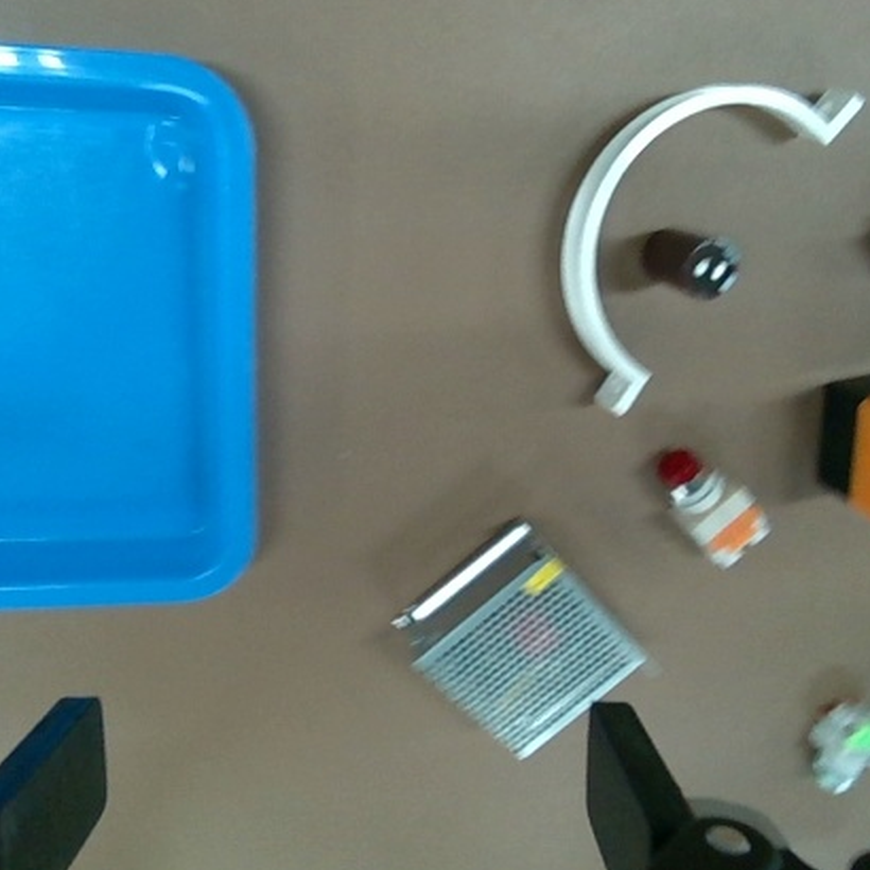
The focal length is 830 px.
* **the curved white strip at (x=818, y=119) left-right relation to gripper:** right
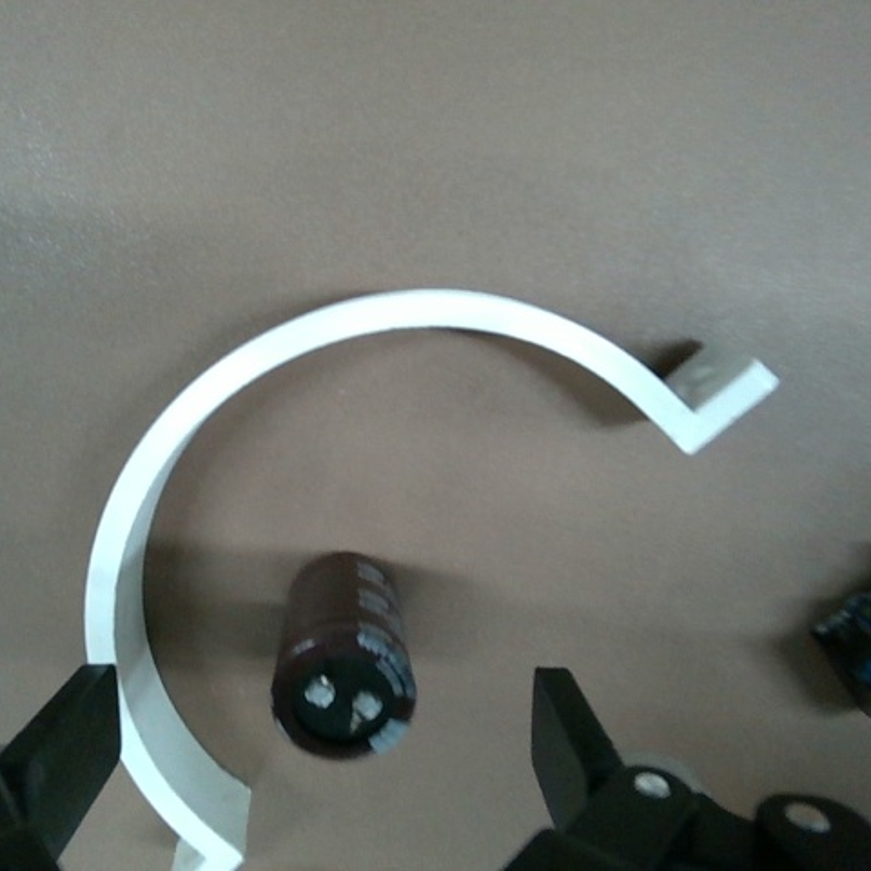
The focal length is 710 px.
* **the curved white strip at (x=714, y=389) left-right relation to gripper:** right
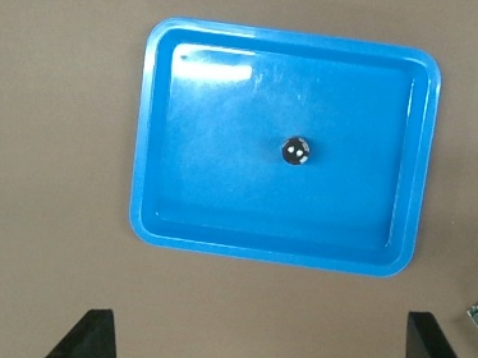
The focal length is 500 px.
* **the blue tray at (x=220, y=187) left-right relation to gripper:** left
